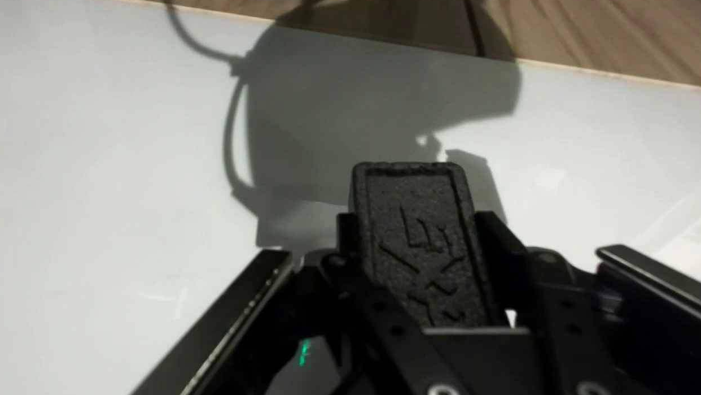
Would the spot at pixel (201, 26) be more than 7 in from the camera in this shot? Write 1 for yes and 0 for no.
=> 1
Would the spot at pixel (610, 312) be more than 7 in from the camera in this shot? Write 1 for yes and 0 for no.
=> 0
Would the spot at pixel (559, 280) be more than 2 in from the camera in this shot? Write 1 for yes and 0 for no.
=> 1
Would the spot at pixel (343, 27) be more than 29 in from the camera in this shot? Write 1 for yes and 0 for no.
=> 0
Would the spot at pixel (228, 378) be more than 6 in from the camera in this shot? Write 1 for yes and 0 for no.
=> 0
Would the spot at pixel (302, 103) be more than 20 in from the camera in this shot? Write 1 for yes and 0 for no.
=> 0
